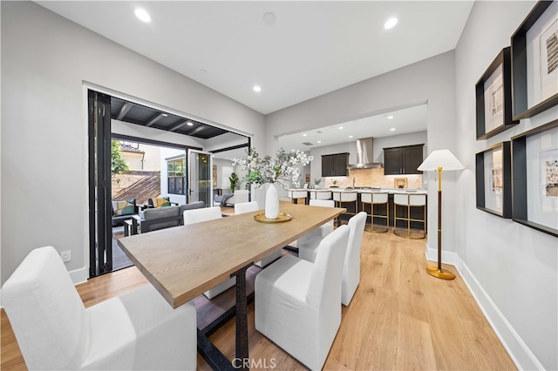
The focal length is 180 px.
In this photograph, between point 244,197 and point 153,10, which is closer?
point 153,10

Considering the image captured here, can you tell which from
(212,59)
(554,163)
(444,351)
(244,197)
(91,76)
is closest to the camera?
(554,163)

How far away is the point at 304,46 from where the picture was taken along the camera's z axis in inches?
91.1

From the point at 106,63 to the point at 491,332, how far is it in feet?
14.8

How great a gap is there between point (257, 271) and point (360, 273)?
1284 millimetres

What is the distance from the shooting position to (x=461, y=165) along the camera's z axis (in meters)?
2.03

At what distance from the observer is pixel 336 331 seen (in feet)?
4.31

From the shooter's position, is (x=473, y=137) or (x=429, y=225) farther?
(x=429, y=225)

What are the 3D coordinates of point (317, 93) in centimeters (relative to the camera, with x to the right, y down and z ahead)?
(74, -176, 348)

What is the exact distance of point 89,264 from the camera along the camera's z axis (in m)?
2.12

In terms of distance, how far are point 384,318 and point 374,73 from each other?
10.5 feet

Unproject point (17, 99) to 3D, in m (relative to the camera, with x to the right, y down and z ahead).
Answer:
(-2.42, -0.80, 1.69)

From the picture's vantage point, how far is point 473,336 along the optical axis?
4.36 feet

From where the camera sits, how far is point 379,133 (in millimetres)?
5750

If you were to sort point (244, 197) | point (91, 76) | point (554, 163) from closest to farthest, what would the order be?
point (554, 163) → point (91, 76) → point (244, 197)

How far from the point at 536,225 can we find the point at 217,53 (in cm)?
331

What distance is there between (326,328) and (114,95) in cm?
328

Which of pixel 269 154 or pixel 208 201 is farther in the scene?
pixel 208 201

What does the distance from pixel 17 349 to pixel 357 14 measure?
12.8 ft

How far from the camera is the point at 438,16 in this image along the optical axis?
1.92 meters

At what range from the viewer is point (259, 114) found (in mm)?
4367

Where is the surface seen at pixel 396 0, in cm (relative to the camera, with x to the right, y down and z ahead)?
(112, -177, 174)

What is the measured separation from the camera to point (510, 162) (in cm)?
123
